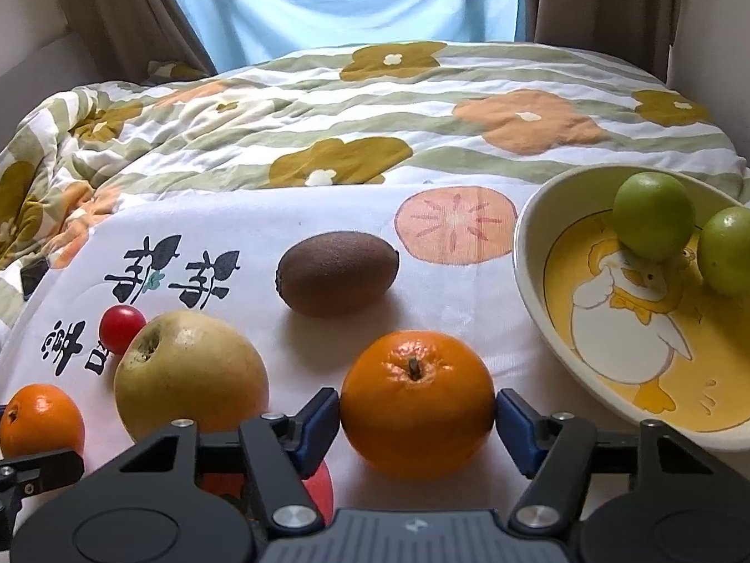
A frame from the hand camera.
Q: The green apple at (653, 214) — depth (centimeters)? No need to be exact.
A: ~21 centimeters
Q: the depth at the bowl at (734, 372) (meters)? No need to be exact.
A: ~0.17 meters
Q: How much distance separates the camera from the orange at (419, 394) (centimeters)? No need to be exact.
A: ~12 centimeters
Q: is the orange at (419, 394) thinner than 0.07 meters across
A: yes
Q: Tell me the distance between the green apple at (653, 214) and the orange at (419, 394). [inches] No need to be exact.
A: ~7 inches
